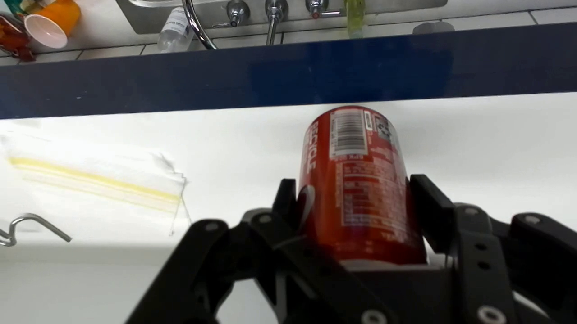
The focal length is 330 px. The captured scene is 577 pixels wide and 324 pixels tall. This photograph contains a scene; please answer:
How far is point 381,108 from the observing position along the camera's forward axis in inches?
8.57

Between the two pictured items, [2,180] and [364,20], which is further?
[364,20]

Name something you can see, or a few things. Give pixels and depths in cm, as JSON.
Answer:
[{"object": "metal hook", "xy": [34, 217], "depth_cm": 39.2}, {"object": "yellow strip", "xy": [98, 178], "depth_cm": 31.3}, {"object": "can", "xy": [356, 144], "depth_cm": 15.3}]

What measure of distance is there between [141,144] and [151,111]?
0.137 ft

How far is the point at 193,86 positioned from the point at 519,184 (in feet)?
0.891

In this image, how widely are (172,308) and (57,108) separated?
24.5 cm

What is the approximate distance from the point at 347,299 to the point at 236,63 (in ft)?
0.731

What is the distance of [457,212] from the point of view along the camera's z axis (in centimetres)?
12.0

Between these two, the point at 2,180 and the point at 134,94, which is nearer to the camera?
the point at 134,94

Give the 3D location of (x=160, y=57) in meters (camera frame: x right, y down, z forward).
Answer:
(-0.112, -0.086, 0.281)

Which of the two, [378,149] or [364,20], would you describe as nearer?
[378,149]

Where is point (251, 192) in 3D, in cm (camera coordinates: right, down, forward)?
(-3.8, 3.3, 31.2)

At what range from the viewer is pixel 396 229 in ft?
0.407

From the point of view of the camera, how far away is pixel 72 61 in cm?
29.7

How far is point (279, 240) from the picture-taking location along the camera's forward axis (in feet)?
0.338

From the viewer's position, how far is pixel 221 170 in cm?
28.8

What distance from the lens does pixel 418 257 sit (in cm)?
12.3

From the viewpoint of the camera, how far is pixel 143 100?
9.75 inches
